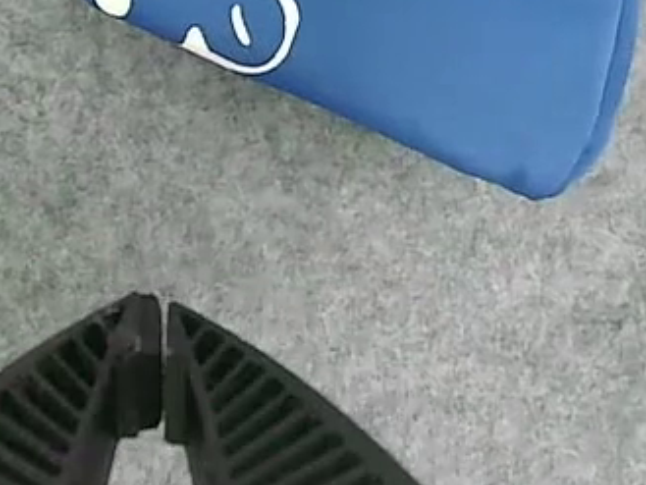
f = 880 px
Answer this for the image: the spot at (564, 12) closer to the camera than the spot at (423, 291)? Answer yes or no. yes
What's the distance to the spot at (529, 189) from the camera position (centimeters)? about 25.8 cm
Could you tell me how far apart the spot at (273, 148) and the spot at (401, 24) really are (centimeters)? about 5.7 cm
